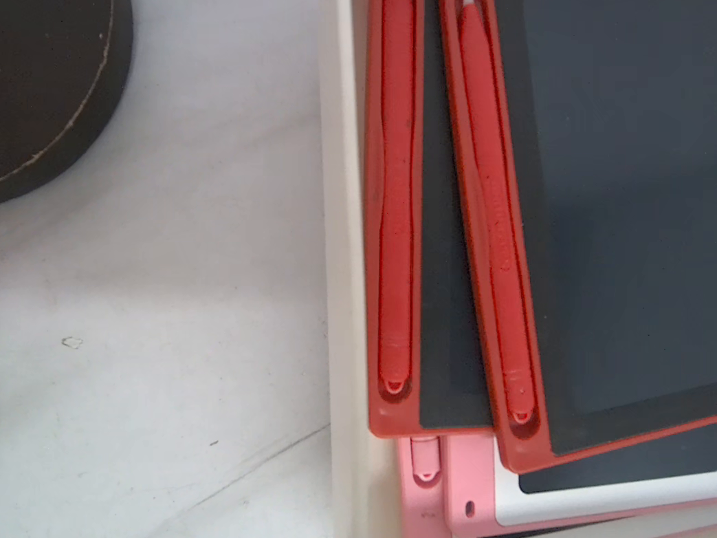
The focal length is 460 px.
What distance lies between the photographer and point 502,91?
0.140 metres

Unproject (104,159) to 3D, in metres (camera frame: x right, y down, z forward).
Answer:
(-0.087, -0.035, 0.159)

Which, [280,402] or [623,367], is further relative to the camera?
[280,402]

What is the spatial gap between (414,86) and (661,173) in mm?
84

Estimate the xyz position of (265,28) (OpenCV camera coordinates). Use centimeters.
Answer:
(-3.4, -8.0, 17.1)

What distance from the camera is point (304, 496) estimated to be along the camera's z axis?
167 millimetres

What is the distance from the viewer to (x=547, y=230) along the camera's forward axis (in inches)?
5.63

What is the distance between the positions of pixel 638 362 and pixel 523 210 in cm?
5.9

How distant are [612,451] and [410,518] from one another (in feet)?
0.228

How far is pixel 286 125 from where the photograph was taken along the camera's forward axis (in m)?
0.171

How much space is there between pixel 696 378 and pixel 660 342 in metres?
0.017

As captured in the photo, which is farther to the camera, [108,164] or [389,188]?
[108,164]

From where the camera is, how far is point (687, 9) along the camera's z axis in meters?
0.156

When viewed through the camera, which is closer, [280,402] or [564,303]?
[564,303]

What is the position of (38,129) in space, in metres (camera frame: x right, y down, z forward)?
(-0.095, -0.039, 0.138)

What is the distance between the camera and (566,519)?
155 millimetres

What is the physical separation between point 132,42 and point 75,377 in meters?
0.109

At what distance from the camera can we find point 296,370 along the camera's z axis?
16.8 centimetres

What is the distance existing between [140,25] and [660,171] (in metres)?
0.178

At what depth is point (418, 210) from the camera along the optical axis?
134 mm

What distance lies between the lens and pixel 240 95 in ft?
0.552
